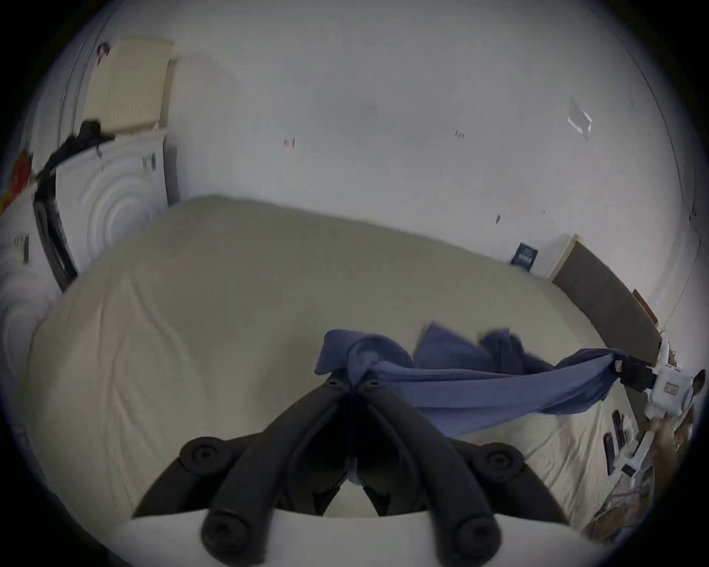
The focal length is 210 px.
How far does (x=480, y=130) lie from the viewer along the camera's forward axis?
592 millimetres

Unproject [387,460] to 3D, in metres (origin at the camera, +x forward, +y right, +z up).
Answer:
(0.063, 0.013, -0.069)

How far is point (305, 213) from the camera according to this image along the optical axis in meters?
0.768

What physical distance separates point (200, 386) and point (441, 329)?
435 mm

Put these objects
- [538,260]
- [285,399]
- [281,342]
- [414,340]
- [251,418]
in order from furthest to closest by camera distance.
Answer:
[538,260] > [414,340] > [281,342] > [285,399] > [251,418]

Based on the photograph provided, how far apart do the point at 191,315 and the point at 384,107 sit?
0.865 meters

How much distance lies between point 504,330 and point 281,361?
49.4cm

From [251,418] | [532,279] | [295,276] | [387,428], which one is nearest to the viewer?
[387,428]

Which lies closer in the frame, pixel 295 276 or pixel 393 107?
pixel 295 276

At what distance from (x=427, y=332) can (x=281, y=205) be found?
2.408 feet

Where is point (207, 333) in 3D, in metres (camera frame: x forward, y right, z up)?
(0.280, -0.238, -0.079)

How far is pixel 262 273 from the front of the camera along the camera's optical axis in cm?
42.9

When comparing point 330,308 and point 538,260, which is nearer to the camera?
point 330,308

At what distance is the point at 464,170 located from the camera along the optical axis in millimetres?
709

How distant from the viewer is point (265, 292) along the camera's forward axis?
386 mm

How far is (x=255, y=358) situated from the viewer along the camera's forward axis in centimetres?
27.4

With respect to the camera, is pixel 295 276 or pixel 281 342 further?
pixel 295 276

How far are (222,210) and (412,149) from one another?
2.479 ft

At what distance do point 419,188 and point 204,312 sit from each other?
83.5 centimetres

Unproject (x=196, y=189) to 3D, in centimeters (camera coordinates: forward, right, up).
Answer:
(77.3, -78.6, 47.1)

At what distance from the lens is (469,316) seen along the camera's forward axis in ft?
1.530

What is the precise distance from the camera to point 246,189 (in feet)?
2.608

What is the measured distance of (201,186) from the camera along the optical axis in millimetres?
768
